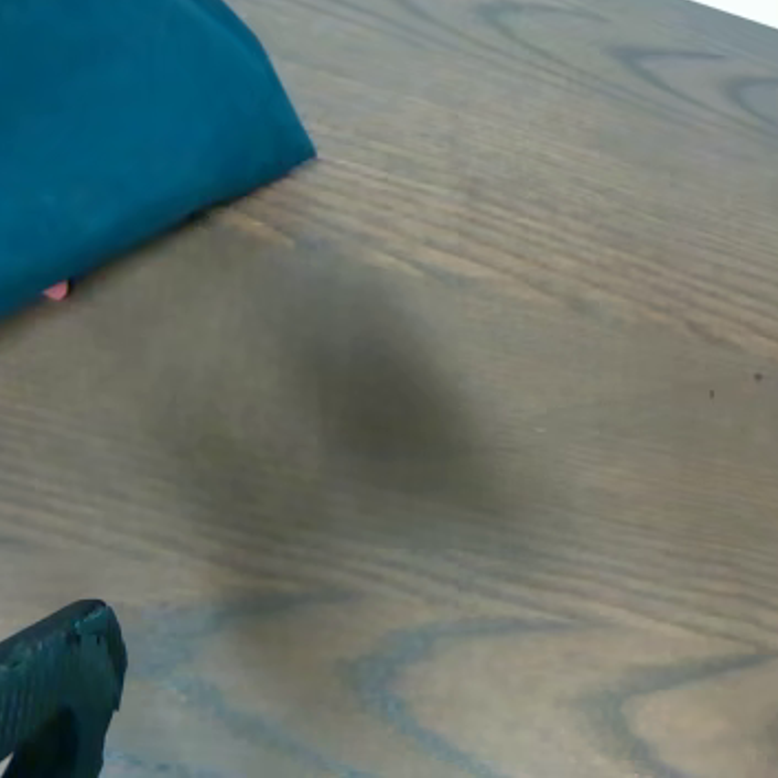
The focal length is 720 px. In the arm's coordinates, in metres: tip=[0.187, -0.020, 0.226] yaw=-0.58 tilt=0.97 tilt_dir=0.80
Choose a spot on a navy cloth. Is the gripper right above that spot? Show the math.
Navy cloth: pixel (5, 124)
Going straight down, the gripper lands at: (307, 717)
Offset right in the picture: about -0.155 m
Offset up in the picture: about 0.221 m
Picture right, in the arm's axes = (cos(yaw), sin(yaw)) = (cos(-0.58), sin(-0.58)) = (0.836, -0.548)
Picture up, in the arm's axes = (-sin(yaw), cos(yaw)) = (0.548, 0.836)
Move = offset right * picture right + offset up * picture up = -0.155 * (0.836, -0.548) + 0.221 * (0.548, 0.836) = (-0.008, 0.270) m
Target = tip + move = (0.187, -0.020) + (-0.008, 0.270) = (0.179, 0.250) m
Distance to move = sqrt((-0.008)^2 + 0.270^2) = 0.270 m
Lined up (within 0.02 m)? 0.270 >= 0.02, so no
